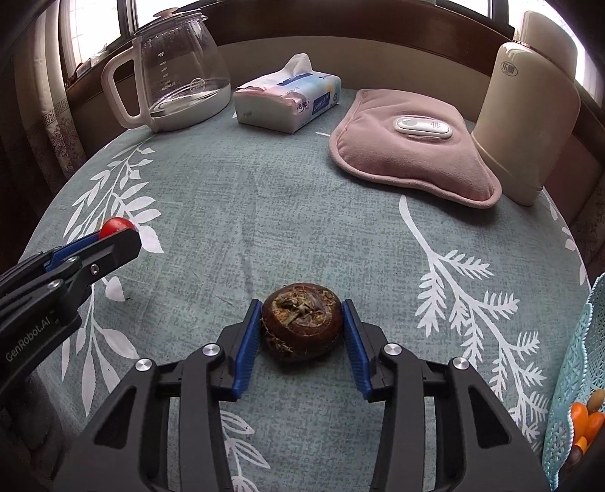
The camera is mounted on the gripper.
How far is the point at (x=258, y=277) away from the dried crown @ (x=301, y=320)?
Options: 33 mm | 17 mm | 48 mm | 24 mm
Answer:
48 mm
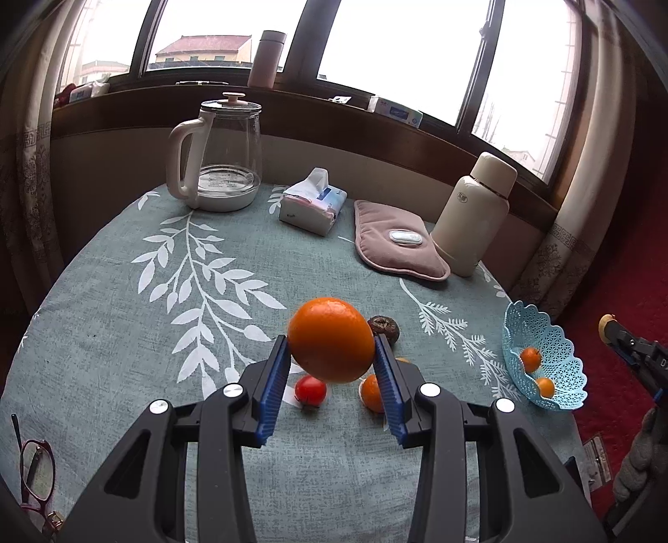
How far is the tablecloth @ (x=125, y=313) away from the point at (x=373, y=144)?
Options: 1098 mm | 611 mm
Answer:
611 mm
